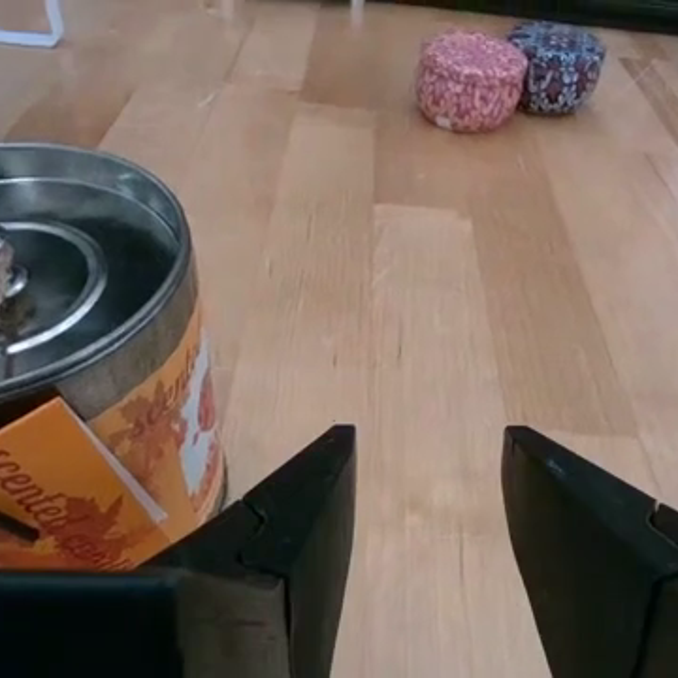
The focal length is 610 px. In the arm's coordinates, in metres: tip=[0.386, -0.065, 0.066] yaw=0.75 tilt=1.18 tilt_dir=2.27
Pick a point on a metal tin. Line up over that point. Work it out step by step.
Metal tin: at (57, 200)
Where the gripper would land: (376, 627)
Gap right in the picture ≈ -0.077 m
Gap up in the picture ≈ 0.047 m
Picture right, in the arm's axes = (cos(yaw), sin(yaw)) = (cos(0.75), sin(0.75)) = (0.732, 0.682)
Picture up, in the arm's axes = (-sin(yaw), cos(yaw)) = (-0.682, 0.732)
Move = gap right · picture right + gap up · picture up = -0.077 · (0.732, 0.682) + 0.047 · (-0.682, 0.732) = (-0.088, -0.018) m
Goal = tip + move = (0.386, -0.065) + (-0.088, -0.018) = (0.298, -0.083) m
Distance to move = √((-0.088)² + (-0.018)²) = 0.090 m
Lined up before the move (within 0.02 m)? 0.090 ≥ 0.02, so no
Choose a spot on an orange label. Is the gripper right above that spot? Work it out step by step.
Orange label: at (53, 477)
Where the gripper would land: (376, 627)
Gap right in the picture ≈ -0.062 m
Gap up in the picture ≈ -0.009 m (as if seen from straight overhead; perspective puts the point's pixel above the landing spot)
Picture right, in the arm's axes = (cos(yaw), sin(yaw)) = (cos(0.75), sin(0.75)) = (0.732, 0.682)
Picture up, in the arm's axes = (-sin(yaw), cos(yaw)) = (-0.682, 0.732)
Move = gap right · picture right + gap up · picture up = -0.062 · (0.732, 0.682) + (-0.009) · (-0.682, 0.732) = (-0.039, -0.049) m
Goal = tip + move = (0.386, -0.065) + (-0.039, -0.049) = (0.347, -0.114) m
Distance to move = √((-0.039)² + (-0.049)²) = 0.063 m
Lined up (within 0.02 m)? 0.063 ≥ 0.02, so no
